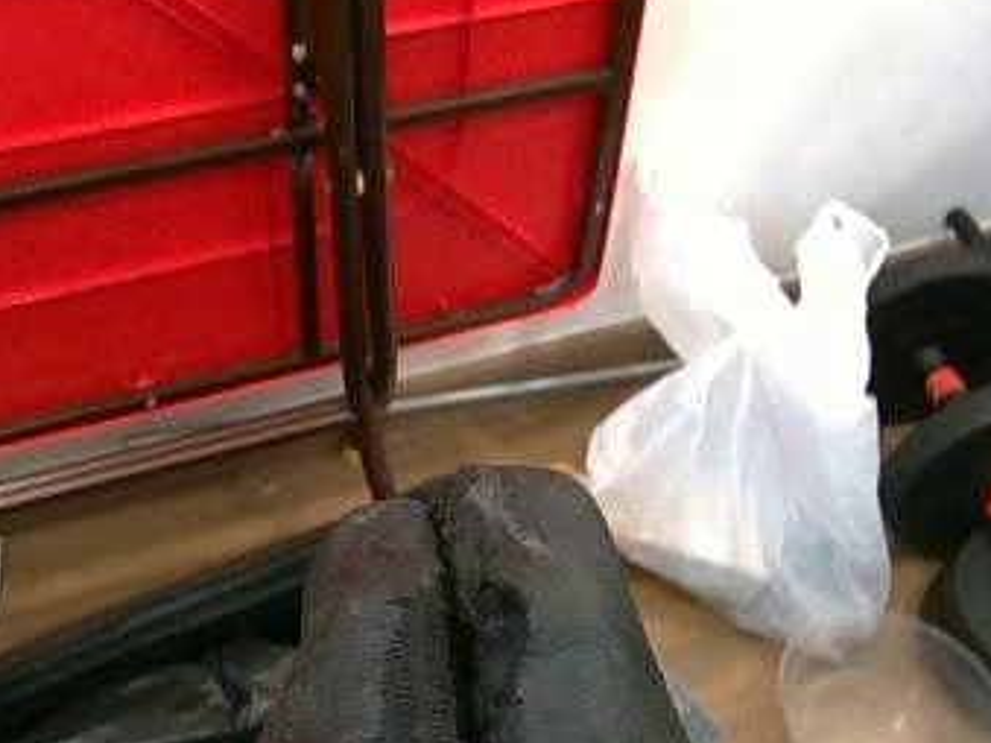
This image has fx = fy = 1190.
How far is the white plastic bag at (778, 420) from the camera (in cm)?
93.2
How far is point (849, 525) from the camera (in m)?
0.959
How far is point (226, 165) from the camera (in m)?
0.829
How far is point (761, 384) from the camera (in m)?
0.960
